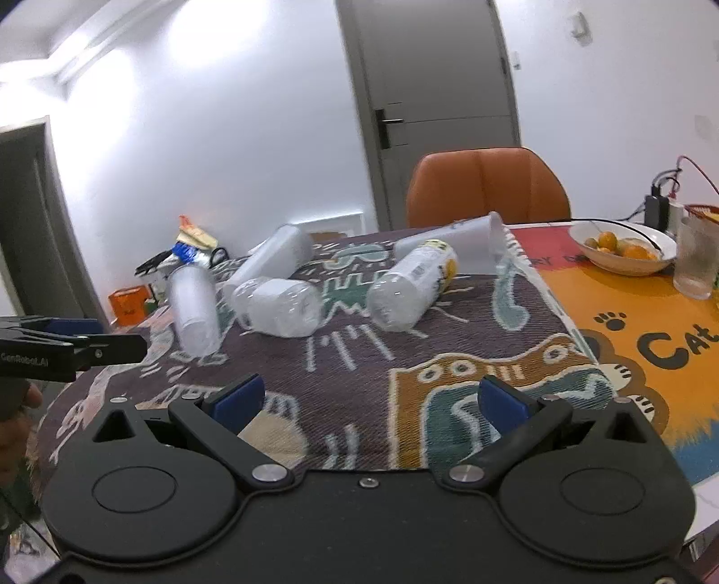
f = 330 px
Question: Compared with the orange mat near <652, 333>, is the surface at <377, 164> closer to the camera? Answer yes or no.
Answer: no

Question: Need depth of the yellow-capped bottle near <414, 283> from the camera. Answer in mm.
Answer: 345

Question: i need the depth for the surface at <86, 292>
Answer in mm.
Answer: 2058

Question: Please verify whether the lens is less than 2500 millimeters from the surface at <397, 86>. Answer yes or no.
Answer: yes

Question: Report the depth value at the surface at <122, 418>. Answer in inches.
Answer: 2.8

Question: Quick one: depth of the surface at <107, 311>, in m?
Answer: 2.275

